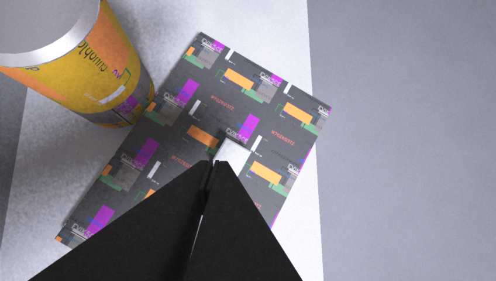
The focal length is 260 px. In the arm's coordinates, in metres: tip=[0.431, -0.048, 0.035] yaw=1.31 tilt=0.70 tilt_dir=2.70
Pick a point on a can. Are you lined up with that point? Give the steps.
Can: at (75, 58)
Where the gripper would land if it went straight down: (216, 181)
Error right in the image ≈ -0.070 m
Error up in the image ≈ 0.052 m
Image right, in the arm's axes = (cos(yaw), sin(yaw)) = (cos(1.31), sin(1.31)) = (0.258, 0.966)
Image up, in the arm's axes = (-sin(yaw), cos(yaw)) = (-0.966, 0.258)
Move = error right × image right + error up × image up = -0.070 × (0.258, 0.966) + 0.052 × (-0.966, 0.258) = (-0.068, -0.054) m
New position = tip + move = (0.431, -0.048) + (-0.068, -0.054) = (0.363, -0.102) m
Distance to move = √((-0.068)² + (-0.054)²) = 0.087 m
Lined up (within 0.02 m)? 0.087 ≥ 0.02, so no
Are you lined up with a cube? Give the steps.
Cube: at (233, 155)
Where the gripper would land if it went straight down: (216, 181)
Error right in the image ≈ 0.013 m
Error up in the image ≈ 0.019 m
Image right, in the arm's axes = (cos(yaw), sin(yaw)) = (cos(1.31), sin(1.31)) = (0.258, 0.966)
Image up, in the arm's axes = (-sin(yaw), cos(yaw)) = (-0.966, 0.258)
Move = error right × image right + error up × image up = 0.013 × (0.258, 0.966) + 0.019 × (-0.966, 0.258) = (-0.015, 0.017) m
New position = tip + move = (0.431, -0.048) + (-0.015, 0.017) = (0.416, -0.031) m
Distance to move = √((-0.015)² + 0.017²) = 0.023 m
Lined up (within 0.02 m)? 0.023 ≥ 0.02, so no
